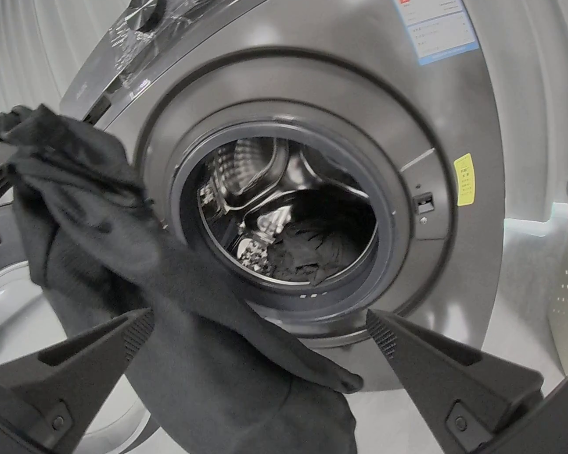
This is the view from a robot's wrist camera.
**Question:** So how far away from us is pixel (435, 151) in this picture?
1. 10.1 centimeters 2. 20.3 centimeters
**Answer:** 2.

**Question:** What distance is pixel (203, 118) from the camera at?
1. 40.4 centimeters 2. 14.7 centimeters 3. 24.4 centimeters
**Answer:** 3.

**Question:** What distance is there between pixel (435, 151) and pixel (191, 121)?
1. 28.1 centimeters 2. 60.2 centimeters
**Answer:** 1.

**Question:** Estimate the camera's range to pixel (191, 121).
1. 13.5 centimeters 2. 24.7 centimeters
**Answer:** 2.

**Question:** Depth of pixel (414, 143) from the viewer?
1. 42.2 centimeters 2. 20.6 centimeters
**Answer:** 2.

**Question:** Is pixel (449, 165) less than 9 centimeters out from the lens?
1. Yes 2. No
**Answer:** 2.

